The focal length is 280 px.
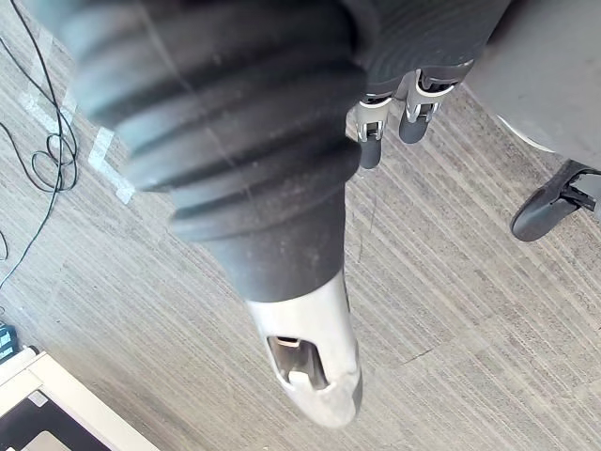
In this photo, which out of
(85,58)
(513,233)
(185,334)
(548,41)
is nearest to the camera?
(85,58)

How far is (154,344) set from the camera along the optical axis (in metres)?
0.928

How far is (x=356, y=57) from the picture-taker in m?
0.061

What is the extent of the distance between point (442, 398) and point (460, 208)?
487mm

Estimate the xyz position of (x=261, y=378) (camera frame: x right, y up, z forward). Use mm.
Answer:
(-96, -429, 859)

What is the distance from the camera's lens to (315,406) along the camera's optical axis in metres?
0.077

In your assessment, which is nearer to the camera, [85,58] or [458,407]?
[85,58]

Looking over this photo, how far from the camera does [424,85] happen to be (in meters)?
0.146

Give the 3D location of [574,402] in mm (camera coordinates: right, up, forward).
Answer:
(645, -381, 631)

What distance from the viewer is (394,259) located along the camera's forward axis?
0.611m

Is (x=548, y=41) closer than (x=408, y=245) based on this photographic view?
Yes

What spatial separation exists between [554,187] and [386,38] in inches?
23.02

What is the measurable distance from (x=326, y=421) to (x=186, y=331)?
88.7 cm

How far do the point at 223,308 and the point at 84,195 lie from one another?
0.490 meters

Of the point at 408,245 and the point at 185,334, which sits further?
the point at 185,334

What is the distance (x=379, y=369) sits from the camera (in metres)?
0.719

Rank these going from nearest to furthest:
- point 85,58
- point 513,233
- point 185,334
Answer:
1. point 85,58
2. point 513,233
3. point 185,334

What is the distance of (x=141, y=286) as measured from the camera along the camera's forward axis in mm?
843

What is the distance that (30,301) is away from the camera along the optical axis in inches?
40.27

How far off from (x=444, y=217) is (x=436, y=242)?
55mm

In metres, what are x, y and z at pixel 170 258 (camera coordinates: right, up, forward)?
(-0.335, -0.061, 0.775)

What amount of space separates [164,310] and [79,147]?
0.496 metres

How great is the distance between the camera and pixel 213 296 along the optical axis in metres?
0.786
